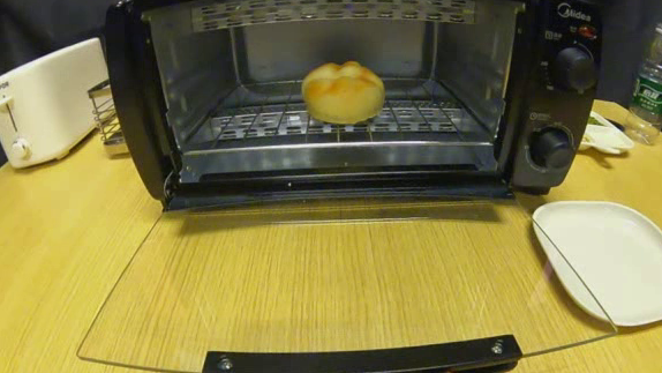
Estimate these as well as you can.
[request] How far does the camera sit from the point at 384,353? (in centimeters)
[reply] 13.5 centimeters
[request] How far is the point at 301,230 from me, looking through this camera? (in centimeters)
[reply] 25.6 centimeters
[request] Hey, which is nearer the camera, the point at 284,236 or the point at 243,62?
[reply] The point at 284,236
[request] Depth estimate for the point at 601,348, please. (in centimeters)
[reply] 14.5 centimeters
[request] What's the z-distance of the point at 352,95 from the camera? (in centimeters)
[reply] 26.3 centimeters
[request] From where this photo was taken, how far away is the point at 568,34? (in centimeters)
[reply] 18.0 centimeters
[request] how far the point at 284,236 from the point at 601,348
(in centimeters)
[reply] 22.0 centimeters
